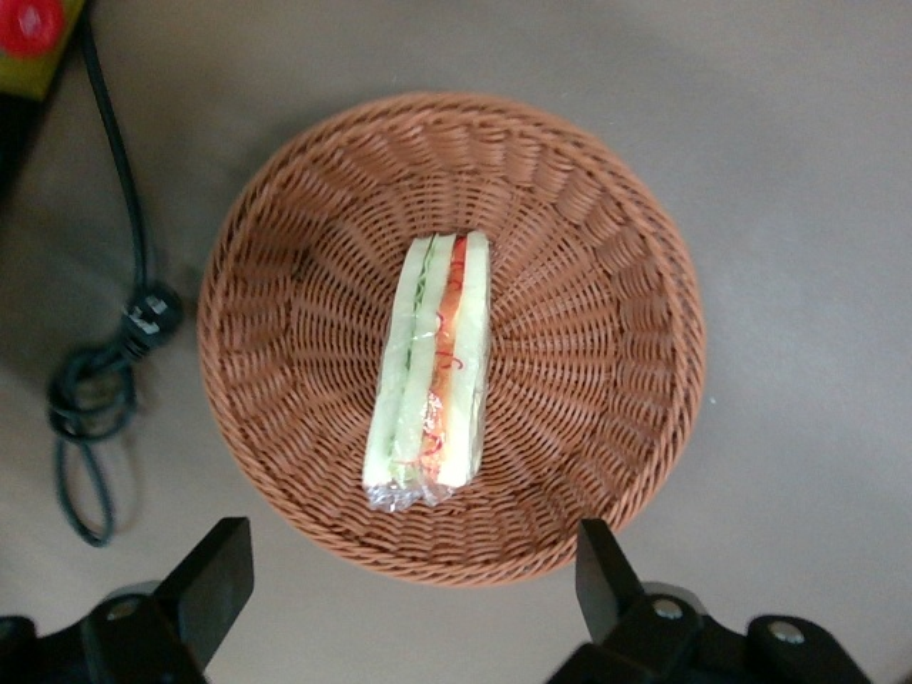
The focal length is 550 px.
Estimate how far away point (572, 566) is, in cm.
40.2
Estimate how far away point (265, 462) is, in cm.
35.4
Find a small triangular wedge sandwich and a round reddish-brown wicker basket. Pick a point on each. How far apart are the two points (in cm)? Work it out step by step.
Small triangular wedge sandwich: pixel (429, 374), depth ~ 27.5 cm
Round reddish-brown wicker basket: pixel (285, 257), depth ~ 34.6 cm
Difference in the image plane ~ 11.7 cm
Depth difference = 34.6 - 27.5 = 7.1 cm
Total distance = sqrt(difference in the image plane**2 + depth difference**2) = sqrt(11.7**2 + 7.1**2) = 13.7 cm
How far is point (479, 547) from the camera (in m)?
0.357
